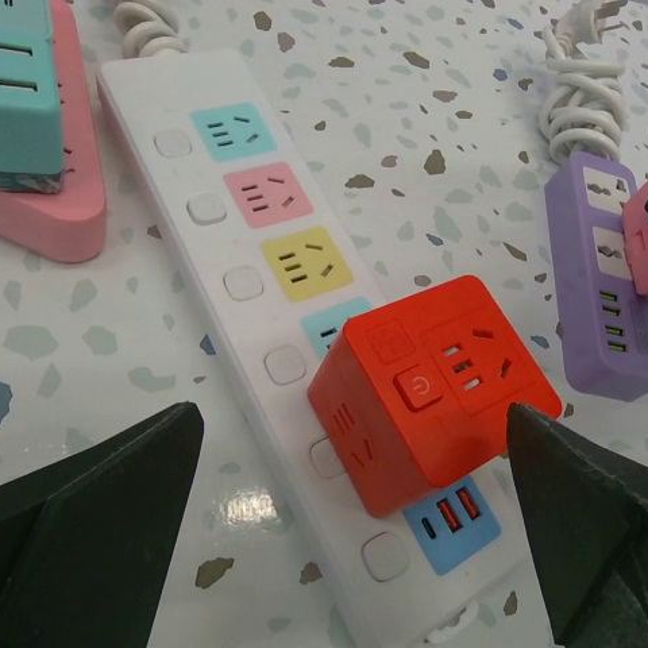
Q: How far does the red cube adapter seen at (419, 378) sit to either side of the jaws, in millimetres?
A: Maybe 20 mm right.
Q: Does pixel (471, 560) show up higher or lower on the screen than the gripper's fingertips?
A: Pixel (471, 560) is lower in the picture.
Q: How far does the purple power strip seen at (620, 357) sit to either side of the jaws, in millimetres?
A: Maybe 134 mm right.
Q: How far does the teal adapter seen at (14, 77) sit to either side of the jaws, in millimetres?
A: Maybe 121 mm left.
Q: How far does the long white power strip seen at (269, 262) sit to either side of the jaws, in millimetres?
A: Maybe 41 mm left.
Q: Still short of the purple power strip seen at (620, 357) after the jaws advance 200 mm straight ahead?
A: No.
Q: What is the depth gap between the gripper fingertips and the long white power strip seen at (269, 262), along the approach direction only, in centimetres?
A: Roughly 9.9 cm ahead of the tips.
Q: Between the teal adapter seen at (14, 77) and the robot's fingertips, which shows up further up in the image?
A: In the image, the teal adapter seen at (14, 77) appears further up.
